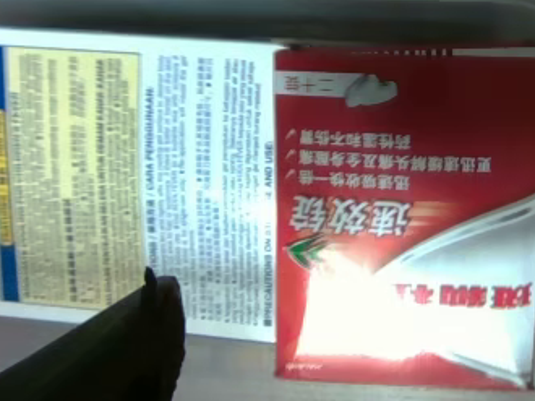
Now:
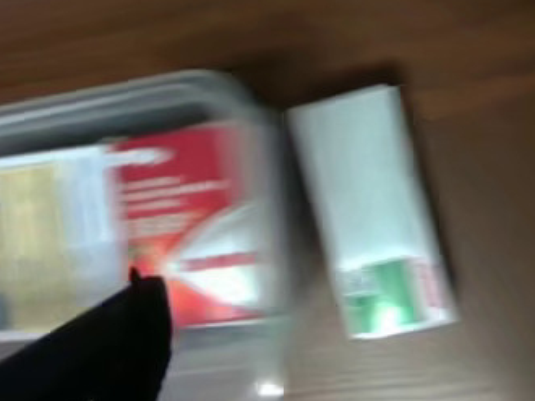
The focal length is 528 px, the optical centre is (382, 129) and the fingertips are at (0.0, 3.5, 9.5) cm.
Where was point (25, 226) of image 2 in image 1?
[78, 151]
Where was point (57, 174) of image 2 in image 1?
[144, 76]
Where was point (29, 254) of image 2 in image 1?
[80, 195]
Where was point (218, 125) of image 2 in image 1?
out of view
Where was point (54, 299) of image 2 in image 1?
[114, 270]
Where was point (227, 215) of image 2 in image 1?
[486, 217]
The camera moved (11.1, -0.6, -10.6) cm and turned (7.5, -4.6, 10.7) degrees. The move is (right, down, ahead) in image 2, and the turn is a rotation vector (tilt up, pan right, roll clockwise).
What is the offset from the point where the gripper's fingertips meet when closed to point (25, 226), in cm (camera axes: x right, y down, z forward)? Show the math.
Match in image 1: (78, 151)
Lens distortion: small
Without the rotation = (78, 151) rotated by (-7.5, 4.6, -10.7) degrees = (142, 270)
Disparity in x = 142 - 25 = 117 px
Pixels from centre = 142 - 382 = -240 px
Depth = (focal length × move right - pixels from centre × move ahead) / disparity = (528 × 11.1 - (-240) × (-10.6)) / 117 = (5860.8 - 2544) / 117 = 3316.8 / 117 = 28.3 cm
Right of the camera ≈ -19.4 cm
Down from the camera ≈ 5.3 cm
Offset = (right, down, depth) - fingertips = (-19.4, 5.3, 28.3) - (0.0, 3.5, 9.5) = (-19.4, 1.8, 18.8) cm
Would closing now pinch that exact spot? no
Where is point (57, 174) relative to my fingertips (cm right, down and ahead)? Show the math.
Match in image 1: (144, 76)
Lens distortion: small
Without the rotation = (144, 76) rotated by (-7.5, 4.6, -10.7) degrees = (194, 185)
Disparity in x = 194 - 57 = 137 px
Pixels from centre = 194 - 382 = -188 px
Depth = (focal length × move right - pixels from centre × move ahead) / disparity = (528 × 11.1 - (-188) × (-10.6)) / 137 = (5860.8 - 1992.8) / 137 = 3868 / 137 = 28.2 cm
Right of the camera ≈ -17.6 cm
Down from the camera ≈ 2.4 cm
Offset = (right, down, depth) - fingertips = (-17.6, 2.4, 28.2) - (0.0, 3.5, 9.5) = (-17.6, -1.1, 18.7) cm
Would closing now pinch that exact spot? no
